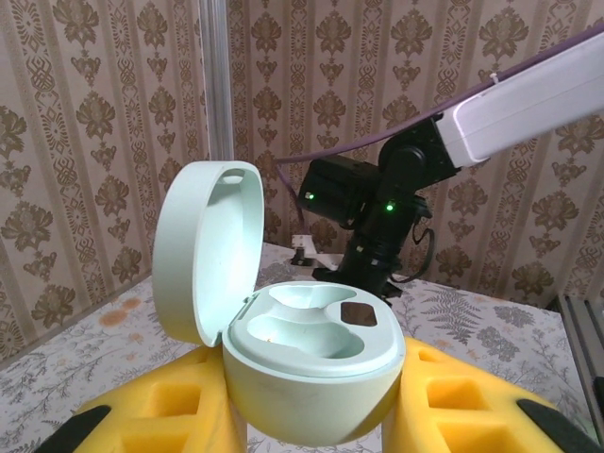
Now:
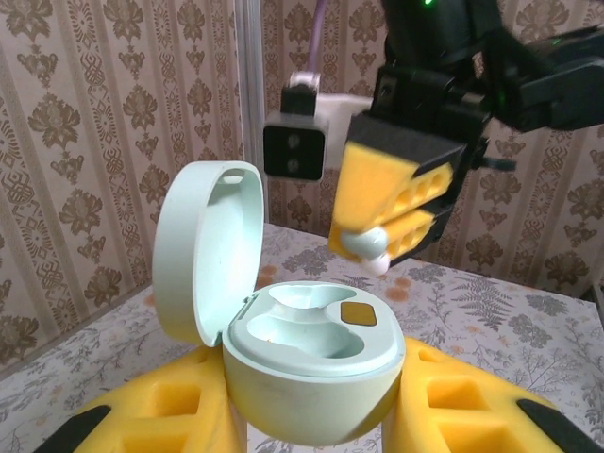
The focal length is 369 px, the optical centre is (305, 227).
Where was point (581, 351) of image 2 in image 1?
[548, 363]
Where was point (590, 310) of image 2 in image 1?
[555, 320]
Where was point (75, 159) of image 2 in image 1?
[20, 169]
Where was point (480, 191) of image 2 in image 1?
[448, 202]
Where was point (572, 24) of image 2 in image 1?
[531, 42]
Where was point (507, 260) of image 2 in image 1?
[475, 272]
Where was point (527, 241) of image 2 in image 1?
[494, 252]
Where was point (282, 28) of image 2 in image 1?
[249, 37]
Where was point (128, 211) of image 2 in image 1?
[83, 225]
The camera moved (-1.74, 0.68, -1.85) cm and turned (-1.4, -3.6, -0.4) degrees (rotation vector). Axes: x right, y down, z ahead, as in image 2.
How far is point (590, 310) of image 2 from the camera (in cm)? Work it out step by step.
Match in image 1: (555, 320)
Lens distortion: small
With the camera's turn undone = (555, 320) rotated by (1.4, 3.6, 0.4) degrees = (588, 316)
Shift in y = 316 - 310 = 6 px, too small to triangulate
Depth by eye ≈ 59.7 cm
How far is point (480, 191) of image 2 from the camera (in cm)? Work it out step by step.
Match in image 1: (448, 202)
Lens distortion: small
With the camera's turn undone = (448, 202) rotated by (1.4, 3.6, 0.4) degrees = (476, 193)
Shift in x = 476 - 480 = -4 px, too small to triangulate
Depth by eye ≈ 69.1 cm
